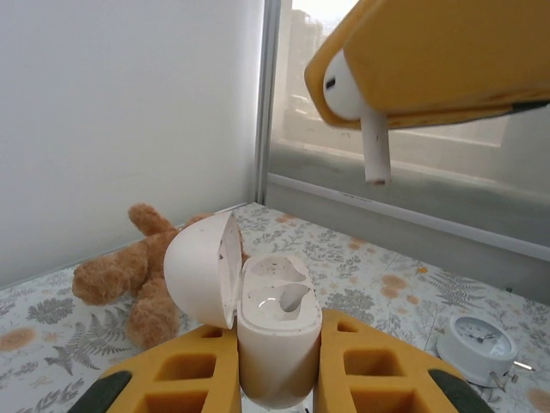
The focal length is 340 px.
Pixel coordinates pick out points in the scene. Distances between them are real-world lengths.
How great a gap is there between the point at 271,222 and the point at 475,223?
0.460 m

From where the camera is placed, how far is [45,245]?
614 mm

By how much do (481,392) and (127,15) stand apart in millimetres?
799

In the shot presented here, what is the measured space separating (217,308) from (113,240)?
0.725m

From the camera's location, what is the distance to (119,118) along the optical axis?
0.656 m

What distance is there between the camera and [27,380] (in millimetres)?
377

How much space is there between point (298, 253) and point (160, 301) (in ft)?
1.111

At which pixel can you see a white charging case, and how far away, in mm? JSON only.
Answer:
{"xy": [276, 361], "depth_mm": 72}

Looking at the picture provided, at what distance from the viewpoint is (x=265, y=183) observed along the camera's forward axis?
3.283ft

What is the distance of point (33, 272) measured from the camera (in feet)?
1.996

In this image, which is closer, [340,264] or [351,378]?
[351,378]

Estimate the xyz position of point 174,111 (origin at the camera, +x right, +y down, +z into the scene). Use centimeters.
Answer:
(-21.6, -21.2, 75.1)

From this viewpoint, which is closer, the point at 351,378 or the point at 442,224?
the point at 351,378

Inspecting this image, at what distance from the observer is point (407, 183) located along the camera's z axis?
0.804m

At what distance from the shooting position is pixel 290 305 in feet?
0.272

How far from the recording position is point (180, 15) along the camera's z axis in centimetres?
69.3

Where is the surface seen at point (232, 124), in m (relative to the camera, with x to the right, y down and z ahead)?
(-0.103, -0.218, 0.899)
